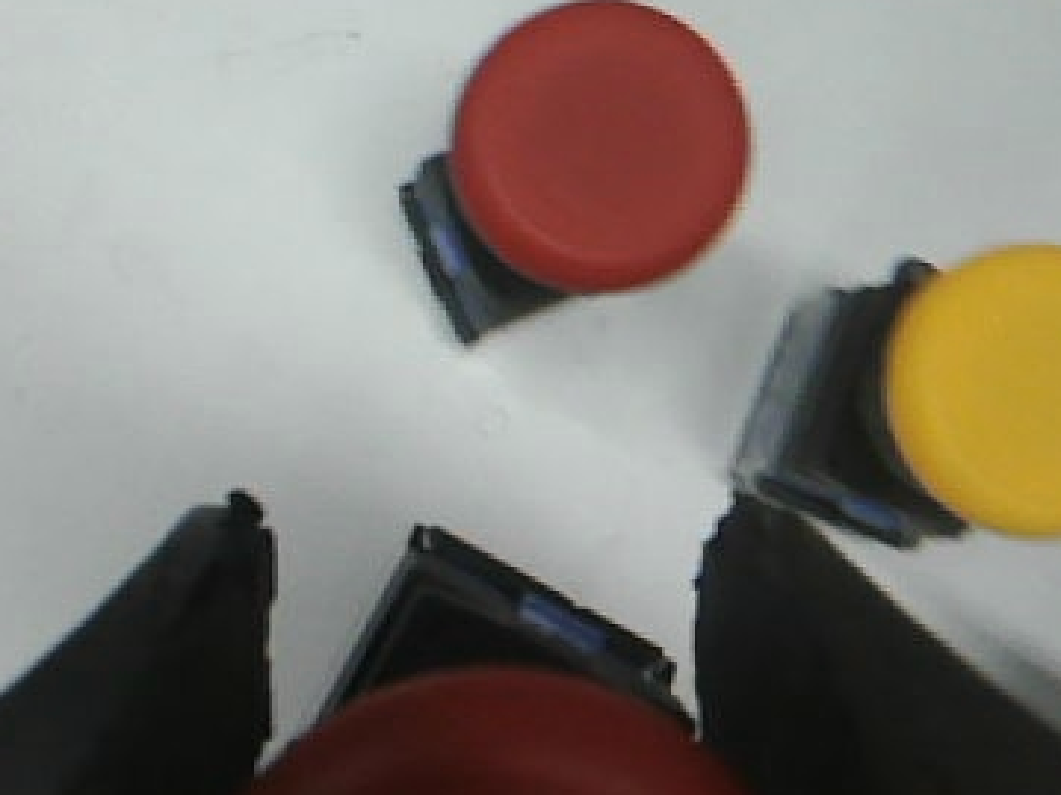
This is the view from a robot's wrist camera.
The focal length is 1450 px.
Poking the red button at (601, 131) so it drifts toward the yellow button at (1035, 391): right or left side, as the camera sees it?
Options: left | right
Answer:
left
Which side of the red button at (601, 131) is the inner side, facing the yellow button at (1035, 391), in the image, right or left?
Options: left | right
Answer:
right
